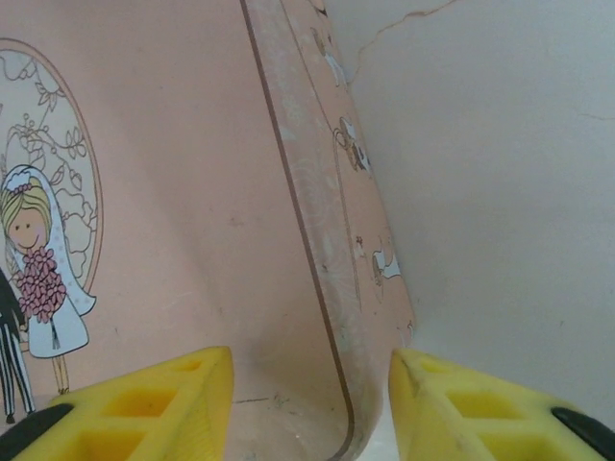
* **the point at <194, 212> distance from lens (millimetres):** 104
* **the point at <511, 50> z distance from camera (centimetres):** 14.5
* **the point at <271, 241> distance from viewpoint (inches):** 3.7
